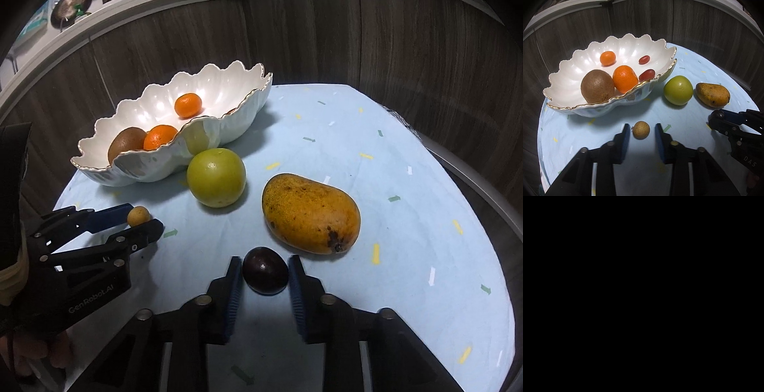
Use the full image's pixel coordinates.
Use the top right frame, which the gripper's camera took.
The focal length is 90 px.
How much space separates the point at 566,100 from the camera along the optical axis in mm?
129

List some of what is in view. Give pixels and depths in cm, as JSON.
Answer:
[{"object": "green apple", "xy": [678, 89], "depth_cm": 12.0}, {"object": "kiwi", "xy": [598, 88], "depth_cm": 10.5}, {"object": "white scalloped bowl", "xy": [568, 84], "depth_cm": 16.6}, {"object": "small tan longan", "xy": [640, 130], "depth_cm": 10.8}]

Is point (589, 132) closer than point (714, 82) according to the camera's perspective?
Yes

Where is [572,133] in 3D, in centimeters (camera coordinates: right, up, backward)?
(-11.8, -5.2, -11.6)

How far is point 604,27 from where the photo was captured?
1.241ft

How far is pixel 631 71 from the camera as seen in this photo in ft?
0.451

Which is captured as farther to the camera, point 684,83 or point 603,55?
point 603,55

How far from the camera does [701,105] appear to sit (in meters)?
0.143

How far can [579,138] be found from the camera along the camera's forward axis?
0.369 feet

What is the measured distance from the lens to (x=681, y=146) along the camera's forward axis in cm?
7.3

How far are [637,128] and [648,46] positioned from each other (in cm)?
21.3

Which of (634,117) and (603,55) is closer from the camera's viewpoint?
(634,117)

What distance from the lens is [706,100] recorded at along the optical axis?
0.130 meters

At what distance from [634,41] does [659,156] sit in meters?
0.287

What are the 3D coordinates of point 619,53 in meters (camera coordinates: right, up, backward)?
(-0.072, 0.153, -0.251)

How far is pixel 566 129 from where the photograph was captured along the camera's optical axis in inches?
4.69

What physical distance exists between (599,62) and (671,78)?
0.714ft

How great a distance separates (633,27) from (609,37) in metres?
0.256
